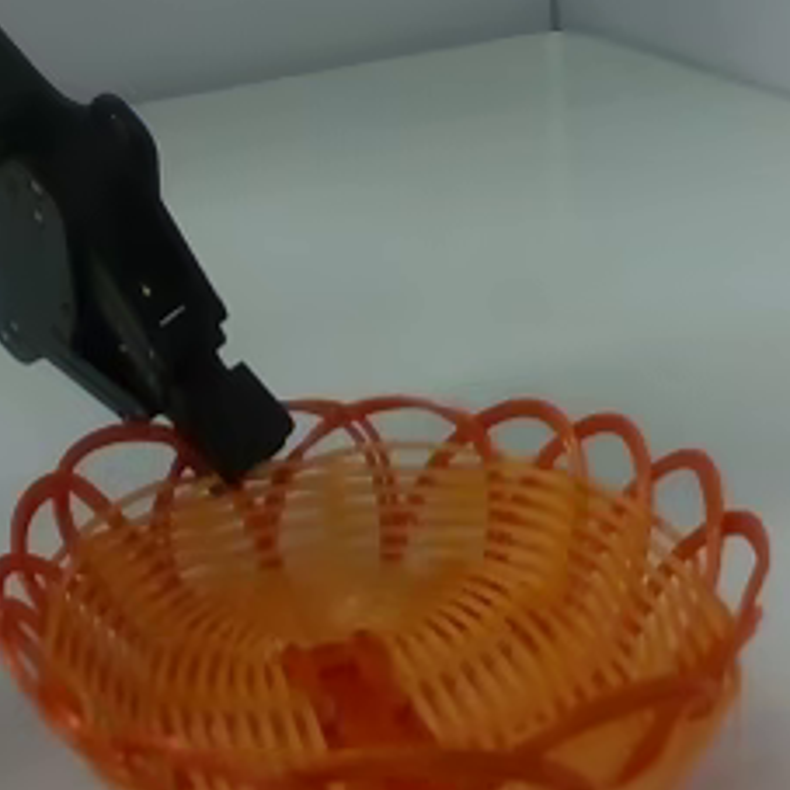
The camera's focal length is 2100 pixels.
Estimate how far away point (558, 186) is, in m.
0.736
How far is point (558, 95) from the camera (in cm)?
85.7
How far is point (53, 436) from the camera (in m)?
0.560
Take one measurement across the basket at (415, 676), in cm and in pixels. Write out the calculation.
Real size ~ 12.2 cm
Opposite edges: (12, 675), (739, 675)
Size in pixels = 739 - 12 = 727 px
